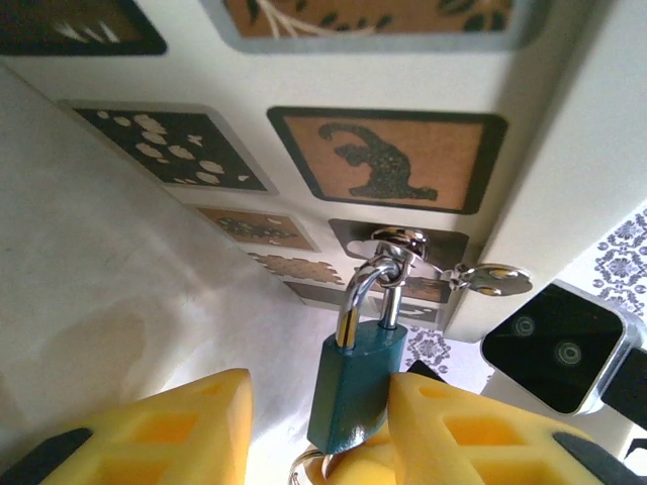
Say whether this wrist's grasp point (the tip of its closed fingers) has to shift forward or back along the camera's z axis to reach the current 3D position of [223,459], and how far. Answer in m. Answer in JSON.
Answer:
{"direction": "back", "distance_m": 0.024}

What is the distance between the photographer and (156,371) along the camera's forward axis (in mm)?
97

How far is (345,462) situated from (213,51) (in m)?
0.095

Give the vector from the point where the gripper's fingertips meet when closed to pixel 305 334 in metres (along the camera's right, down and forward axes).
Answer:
(-0.007, 0.013, 0.117)

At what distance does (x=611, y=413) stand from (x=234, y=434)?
0.455 feet

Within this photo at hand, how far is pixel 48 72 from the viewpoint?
0.181 ft

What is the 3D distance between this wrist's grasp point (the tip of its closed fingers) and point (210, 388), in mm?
26

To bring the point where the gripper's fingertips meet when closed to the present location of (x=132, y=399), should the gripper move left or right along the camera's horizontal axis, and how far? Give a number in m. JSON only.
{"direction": "left", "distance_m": 0.043}

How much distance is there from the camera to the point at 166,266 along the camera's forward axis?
95mm

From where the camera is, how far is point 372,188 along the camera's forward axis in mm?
65

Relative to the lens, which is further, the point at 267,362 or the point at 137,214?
the point at 267,362

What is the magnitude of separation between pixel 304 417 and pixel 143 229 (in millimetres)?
182

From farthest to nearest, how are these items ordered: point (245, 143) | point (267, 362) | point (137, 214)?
point (267, 362) > point (137, 214) > point (245, 143)

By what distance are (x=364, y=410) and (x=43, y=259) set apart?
72 mm

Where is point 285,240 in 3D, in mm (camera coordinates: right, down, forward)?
(-8, -1, 104)

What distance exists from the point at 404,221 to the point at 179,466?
0.175 ft

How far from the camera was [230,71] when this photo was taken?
46 millimetres

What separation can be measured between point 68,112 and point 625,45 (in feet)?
0.241

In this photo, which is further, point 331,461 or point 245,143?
point 331,461

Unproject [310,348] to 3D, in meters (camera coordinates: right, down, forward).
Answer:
(-0.003, 0.058, 0.226)

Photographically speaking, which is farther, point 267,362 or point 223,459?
point 267,362

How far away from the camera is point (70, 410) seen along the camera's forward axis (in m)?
0.074

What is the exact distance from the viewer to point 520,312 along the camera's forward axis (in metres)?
0.155

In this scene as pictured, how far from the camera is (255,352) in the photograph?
6.00 inches

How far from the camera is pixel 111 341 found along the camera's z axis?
0.082 meters

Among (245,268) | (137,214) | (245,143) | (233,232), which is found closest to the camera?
(245,143)

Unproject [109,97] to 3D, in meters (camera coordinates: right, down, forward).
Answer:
(-0.030, -0.022, 0.058)
